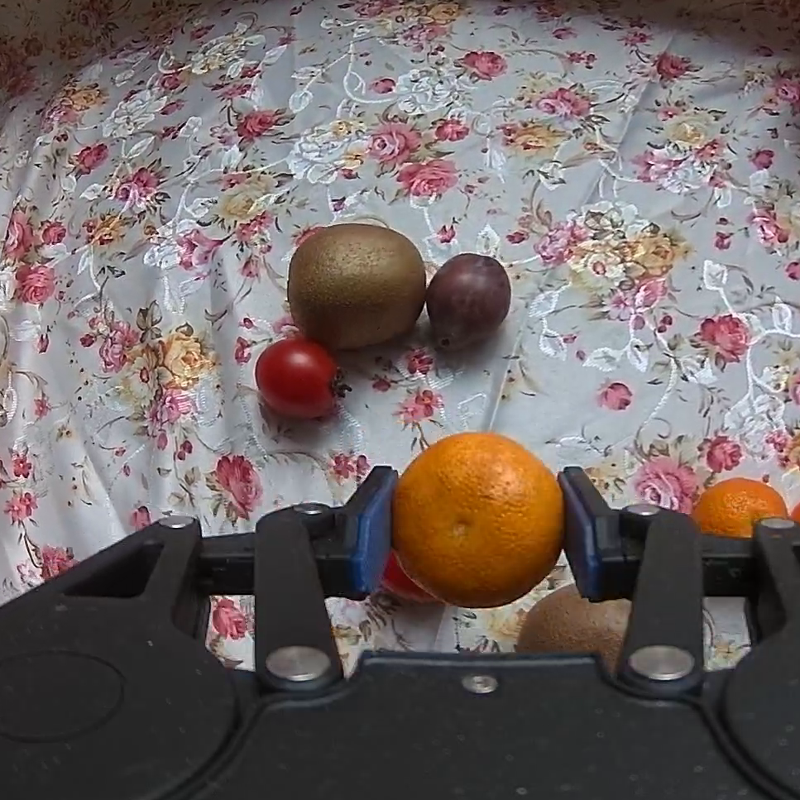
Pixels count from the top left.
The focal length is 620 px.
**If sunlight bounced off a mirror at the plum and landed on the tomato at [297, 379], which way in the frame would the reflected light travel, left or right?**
Left

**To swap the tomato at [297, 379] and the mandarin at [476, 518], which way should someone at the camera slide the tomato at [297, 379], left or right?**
Right

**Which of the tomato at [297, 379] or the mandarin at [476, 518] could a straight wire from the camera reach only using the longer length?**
The tomato

